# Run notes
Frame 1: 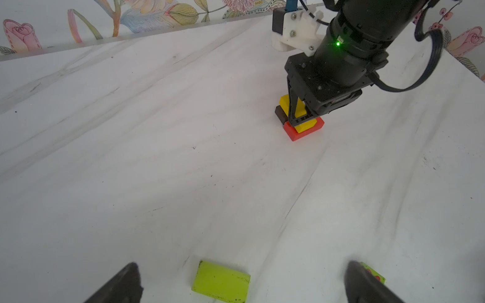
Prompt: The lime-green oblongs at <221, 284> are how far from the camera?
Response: 22.7 centimetres

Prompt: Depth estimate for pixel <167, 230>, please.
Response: 26.4 centimetres

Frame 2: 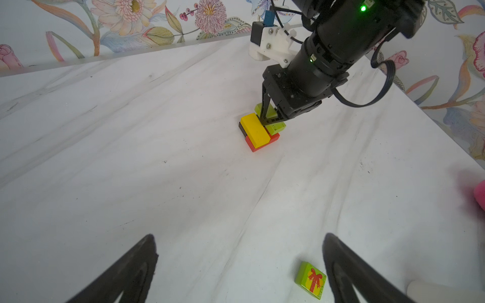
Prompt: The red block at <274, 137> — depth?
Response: 32.7 centimetres

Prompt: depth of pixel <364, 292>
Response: 6.4 centimetres

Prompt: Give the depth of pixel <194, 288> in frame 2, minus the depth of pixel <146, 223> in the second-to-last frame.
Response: -4.4 centimetres

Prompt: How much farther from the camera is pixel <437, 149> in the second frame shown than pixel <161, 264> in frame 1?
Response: 13.4 centimetres

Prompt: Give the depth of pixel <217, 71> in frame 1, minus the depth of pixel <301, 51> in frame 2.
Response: 20.2 centimetres

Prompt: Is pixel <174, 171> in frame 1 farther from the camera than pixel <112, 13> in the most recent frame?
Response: no

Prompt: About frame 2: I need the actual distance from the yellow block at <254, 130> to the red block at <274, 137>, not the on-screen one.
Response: 4.4 centimetres

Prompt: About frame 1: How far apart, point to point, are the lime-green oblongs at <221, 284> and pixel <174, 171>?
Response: 15.3 centimetres

